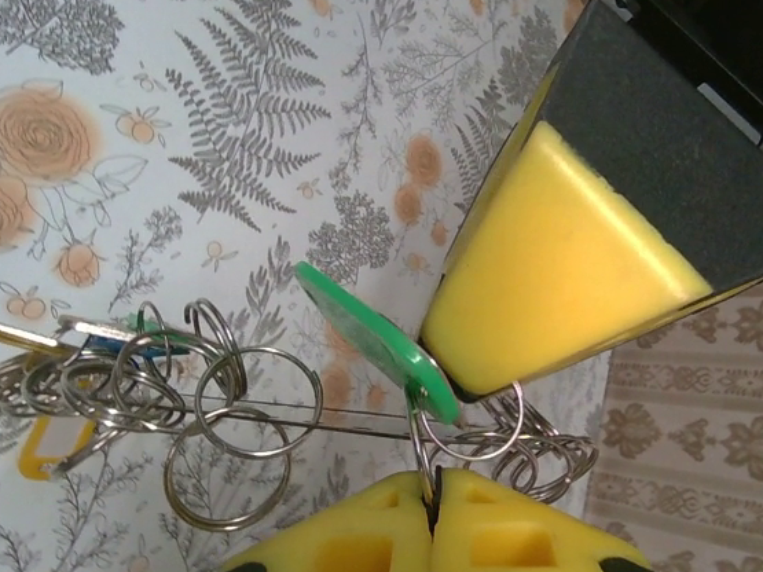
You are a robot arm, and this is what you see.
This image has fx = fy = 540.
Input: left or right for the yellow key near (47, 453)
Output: Confirmed: left.
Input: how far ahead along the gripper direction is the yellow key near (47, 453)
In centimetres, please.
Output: About 11.1cm.
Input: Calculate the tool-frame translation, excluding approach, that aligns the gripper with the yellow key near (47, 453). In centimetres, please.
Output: You'd move 16.3cm to the left and 8.8cm down.
